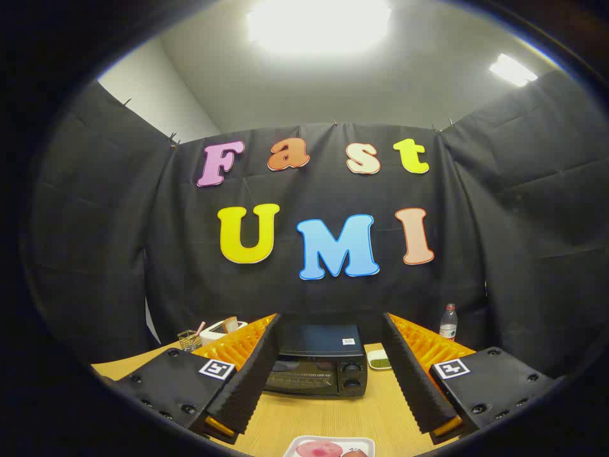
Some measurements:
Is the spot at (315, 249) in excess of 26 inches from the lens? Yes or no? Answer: Yes
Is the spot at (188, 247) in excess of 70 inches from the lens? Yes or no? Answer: No
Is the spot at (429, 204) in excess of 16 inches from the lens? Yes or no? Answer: Yes
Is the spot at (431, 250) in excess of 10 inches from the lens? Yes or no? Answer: Yes
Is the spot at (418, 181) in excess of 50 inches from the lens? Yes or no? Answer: No
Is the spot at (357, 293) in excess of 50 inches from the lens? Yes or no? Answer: No
